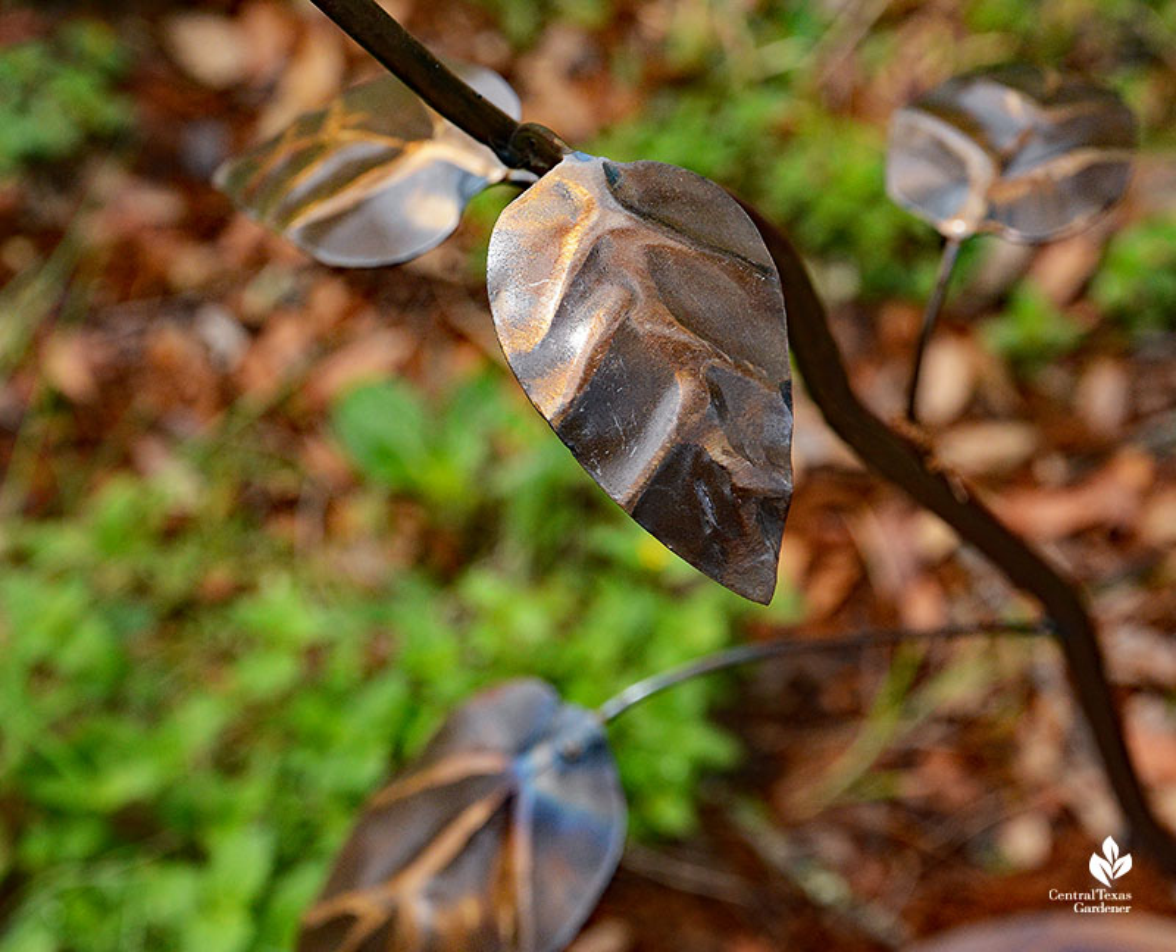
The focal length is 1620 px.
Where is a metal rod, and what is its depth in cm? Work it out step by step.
Pixel: (800, 648)
Edges: (597, 710), (1047, 622)
Size in pixels = sqrt((1047 - 597)**2 + (710 - 622)**2) = 459 px
True size ~ 10.7 cm
Distance from the camera = focal length * true size / size in pixels = 1620 * 10.7 / 459 = 37.8 cm
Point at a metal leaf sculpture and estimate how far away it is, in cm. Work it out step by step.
Pixel: (656, 351)
Edges: (568, 157), (771, 598)
Size in pixels = sqrt((771 - 568)**2 + (598 - 157)**2) = 485 px
True size ~ 8.4 cm
Distance from the camera = focal length * true size / size in pixels = 1620 * 8.4 / 485 = 28.1 cm
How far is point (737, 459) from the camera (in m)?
0.280
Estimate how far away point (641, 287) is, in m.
0.282
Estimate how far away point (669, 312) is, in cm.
28.3
